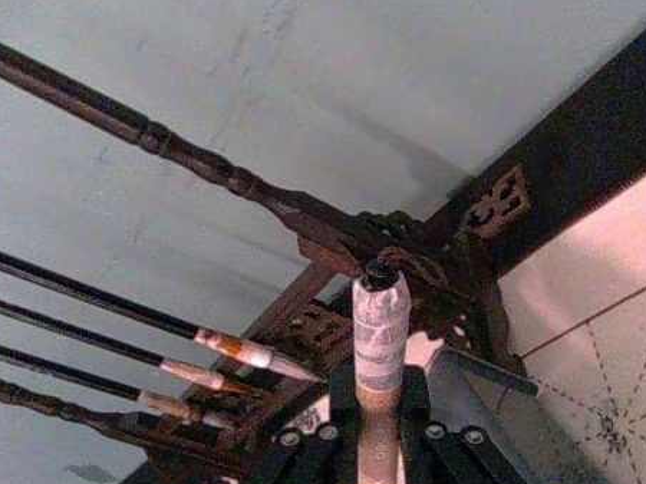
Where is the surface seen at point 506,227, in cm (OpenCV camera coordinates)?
(11.1, -0.9, 33.8)

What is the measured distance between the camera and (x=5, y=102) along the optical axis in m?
0.364

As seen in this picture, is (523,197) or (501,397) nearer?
(501,397)

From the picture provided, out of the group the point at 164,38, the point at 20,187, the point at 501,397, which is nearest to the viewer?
the point at 501,397

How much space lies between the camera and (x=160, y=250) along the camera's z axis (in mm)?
473

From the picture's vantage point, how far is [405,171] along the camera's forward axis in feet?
1.304

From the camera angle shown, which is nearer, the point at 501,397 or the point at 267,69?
the point at 501,397

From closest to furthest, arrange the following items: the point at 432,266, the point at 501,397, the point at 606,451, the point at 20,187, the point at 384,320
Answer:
the point at 384,320, the point at 606,451, the point at 501,397, the point at 432,266, the point at 20,187

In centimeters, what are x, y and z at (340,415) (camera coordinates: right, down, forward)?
(0.5, 4.7, 15.6)

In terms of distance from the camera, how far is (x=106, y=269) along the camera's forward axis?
49.4 cm

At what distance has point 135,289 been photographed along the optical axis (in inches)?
20.28

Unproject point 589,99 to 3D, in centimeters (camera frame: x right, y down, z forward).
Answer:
(15.7, -8.3, 31.9)

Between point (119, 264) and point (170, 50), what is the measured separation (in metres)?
0.222

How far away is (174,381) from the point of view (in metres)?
0.642

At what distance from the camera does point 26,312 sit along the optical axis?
313 millimetres

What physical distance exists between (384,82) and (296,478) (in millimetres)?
261

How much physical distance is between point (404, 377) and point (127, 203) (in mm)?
325

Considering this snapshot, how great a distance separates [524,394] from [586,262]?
0.071m

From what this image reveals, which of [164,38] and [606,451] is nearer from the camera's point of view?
[606,451]

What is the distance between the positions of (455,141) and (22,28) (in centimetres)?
27.2

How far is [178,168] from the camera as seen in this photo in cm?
40.2

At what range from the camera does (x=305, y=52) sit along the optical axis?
328 mm

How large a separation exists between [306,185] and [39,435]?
22.95 inches
